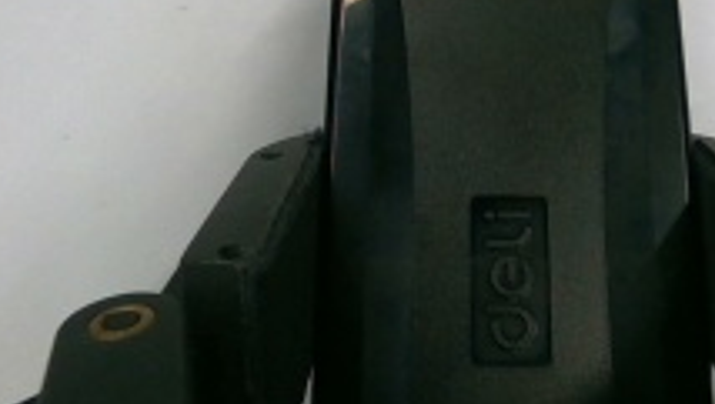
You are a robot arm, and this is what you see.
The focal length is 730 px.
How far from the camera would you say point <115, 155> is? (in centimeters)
15.1cm.
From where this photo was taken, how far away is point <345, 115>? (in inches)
3.4in.
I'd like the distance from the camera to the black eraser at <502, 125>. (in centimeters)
8.2cm.
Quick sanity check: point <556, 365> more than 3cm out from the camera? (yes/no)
Yes.
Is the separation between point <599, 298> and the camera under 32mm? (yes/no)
No.
